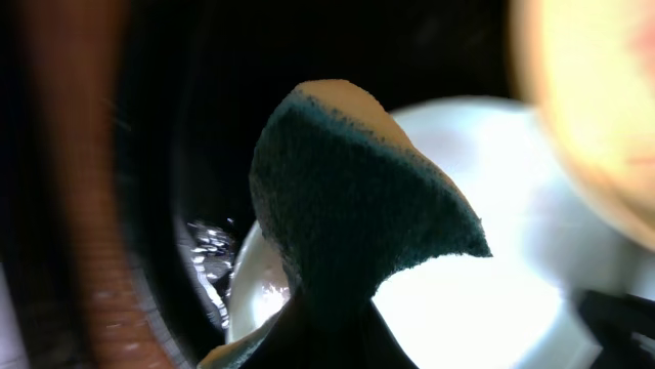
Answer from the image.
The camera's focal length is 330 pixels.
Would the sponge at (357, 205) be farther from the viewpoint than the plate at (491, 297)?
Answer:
No.
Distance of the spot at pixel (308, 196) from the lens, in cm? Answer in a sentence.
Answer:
The spot at pixel (308, 196) appears at a camera distance of 7.8 cm.
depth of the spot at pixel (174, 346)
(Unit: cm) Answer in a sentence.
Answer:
The spot at pixel (174, 346) lies at roughly 15.3 cm from the camera.
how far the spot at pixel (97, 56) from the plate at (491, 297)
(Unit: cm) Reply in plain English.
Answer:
Straight-line distance, the spot at pixel (97, 56) to the plate at (491, 297): 19.7 cm.
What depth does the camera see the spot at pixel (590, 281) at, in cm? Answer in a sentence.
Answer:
The spot at pixel (590, 281) sits 16.6 cm from the camera.
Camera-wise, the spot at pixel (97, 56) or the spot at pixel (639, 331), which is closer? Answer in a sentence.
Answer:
Weighing the spot at pixel (97, 56) against the spot at pixel (639, 331) for camera distance, the nearer is the spot at pixel (97, 56).
